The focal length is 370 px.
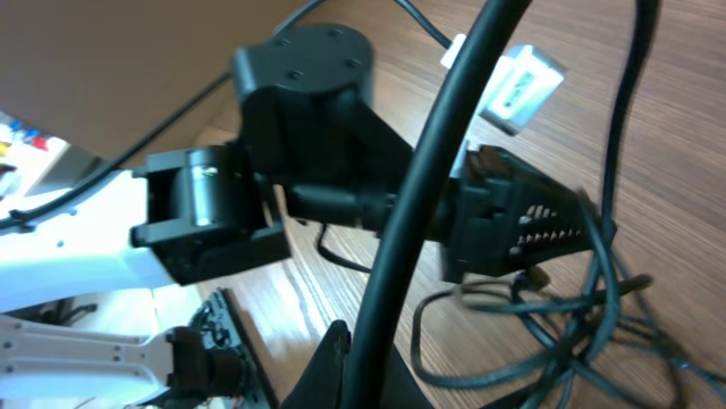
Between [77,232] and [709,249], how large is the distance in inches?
19.63

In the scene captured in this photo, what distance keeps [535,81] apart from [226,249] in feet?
0.62

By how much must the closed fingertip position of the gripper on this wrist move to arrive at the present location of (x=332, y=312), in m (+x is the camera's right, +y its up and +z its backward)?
(-0.037, -0.118, -0.420)

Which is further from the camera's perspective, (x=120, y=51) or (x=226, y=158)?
(x=120, y=51)

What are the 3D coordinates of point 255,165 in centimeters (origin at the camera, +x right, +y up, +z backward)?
(-5.5, 2.0, -19.5)

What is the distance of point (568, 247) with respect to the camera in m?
0.22

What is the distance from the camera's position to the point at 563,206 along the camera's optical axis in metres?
0.21

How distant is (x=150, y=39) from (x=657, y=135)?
31.92 inches

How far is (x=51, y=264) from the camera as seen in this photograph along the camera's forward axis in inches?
7.62

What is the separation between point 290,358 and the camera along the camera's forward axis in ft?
1.72

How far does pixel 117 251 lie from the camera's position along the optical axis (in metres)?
0.19

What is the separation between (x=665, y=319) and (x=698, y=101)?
0.763ft

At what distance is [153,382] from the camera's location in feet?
1.26

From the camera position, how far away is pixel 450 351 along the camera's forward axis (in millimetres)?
420

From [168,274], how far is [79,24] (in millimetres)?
644

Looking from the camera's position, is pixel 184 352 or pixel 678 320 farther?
pixel 184 352

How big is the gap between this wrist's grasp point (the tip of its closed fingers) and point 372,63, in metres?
0.13

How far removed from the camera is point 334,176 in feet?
0.69

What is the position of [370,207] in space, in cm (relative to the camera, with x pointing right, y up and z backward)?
(0.7, -0.2, -22.0)

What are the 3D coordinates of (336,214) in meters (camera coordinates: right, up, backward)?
(-0.014, -0.007, -0.228)

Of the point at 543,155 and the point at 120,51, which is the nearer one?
the point at 543,155

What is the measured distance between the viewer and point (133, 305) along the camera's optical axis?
2.02 m

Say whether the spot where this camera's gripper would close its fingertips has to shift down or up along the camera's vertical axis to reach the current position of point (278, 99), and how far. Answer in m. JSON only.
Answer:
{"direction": "up", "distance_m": 0.082}

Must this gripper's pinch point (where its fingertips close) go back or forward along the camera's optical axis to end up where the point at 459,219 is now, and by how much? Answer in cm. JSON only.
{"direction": "forward", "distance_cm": 10.5}

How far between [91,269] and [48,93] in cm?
65.4

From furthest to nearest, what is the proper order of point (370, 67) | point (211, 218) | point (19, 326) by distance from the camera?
point (19, 326)
point (211, 218)
point (370, 67)

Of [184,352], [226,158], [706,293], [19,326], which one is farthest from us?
[184,352]
